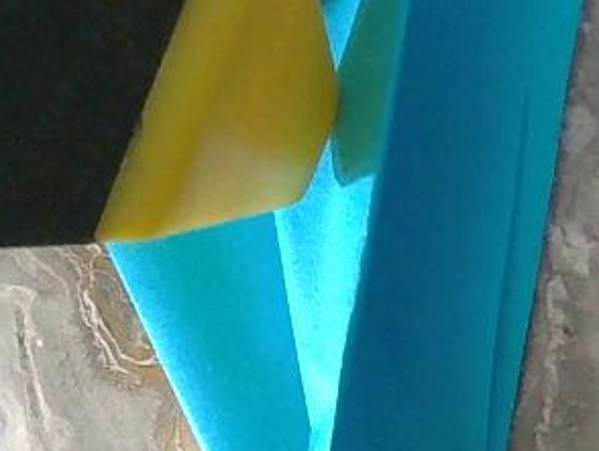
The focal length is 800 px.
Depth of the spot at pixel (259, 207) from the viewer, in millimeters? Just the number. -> 86
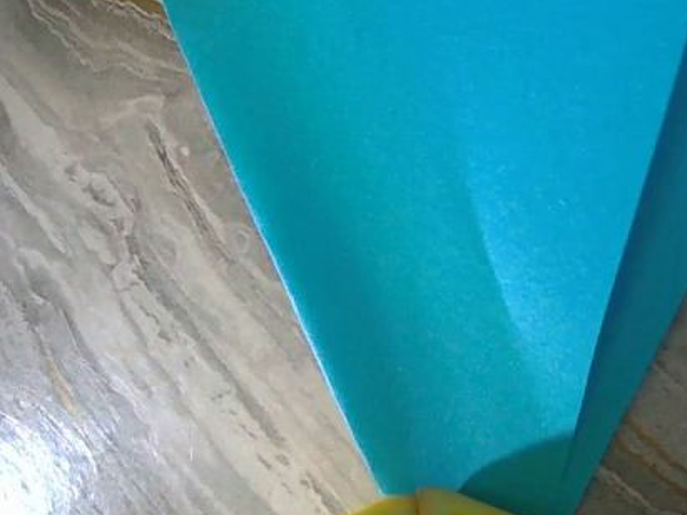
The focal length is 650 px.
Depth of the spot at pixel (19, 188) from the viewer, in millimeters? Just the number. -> 133
